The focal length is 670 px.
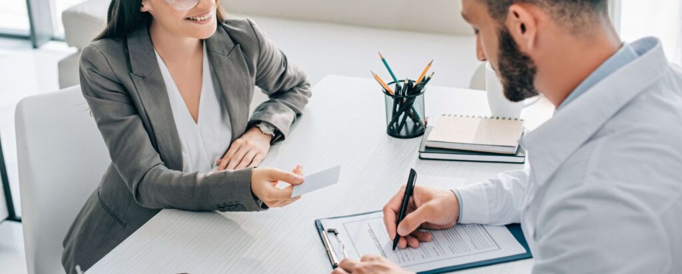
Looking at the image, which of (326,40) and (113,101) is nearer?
(113,101)

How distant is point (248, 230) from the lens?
3.84 feet

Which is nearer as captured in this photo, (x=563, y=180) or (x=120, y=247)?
(x=563, y=180)

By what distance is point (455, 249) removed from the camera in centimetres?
109

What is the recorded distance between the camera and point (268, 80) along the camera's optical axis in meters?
1.63

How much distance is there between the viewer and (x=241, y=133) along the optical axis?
5.01ft

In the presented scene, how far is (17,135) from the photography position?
139 centimetres

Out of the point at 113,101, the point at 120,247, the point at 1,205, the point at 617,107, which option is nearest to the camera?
the point at 617,107

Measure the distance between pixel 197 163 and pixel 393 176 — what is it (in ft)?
1.46

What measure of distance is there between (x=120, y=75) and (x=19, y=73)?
278cm

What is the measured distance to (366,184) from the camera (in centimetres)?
130

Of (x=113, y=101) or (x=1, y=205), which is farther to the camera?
(x=1, y=205)

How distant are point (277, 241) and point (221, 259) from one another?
0.33 feet

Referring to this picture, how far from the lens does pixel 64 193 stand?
145 cm

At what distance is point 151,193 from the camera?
1.26 meters

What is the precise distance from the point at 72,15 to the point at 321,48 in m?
1.11

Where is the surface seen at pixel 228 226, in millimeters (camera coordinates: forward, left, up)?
(1187, 200, -159)

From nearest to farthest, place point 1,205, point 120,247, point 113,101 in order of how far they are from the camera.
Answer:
point 120,247
point 113,101
point 1,205

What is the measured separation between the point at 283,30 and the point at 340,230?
1823mm

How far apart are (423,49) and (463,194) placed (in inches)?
59.8

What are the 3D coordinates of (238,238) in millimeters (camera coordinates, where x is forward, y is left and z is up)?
(1145, 177, -174)

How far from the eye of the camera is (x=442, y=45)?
2662mm

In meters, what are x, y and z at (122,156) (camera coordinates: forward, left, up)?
(1.31, 0.43, -0.04)
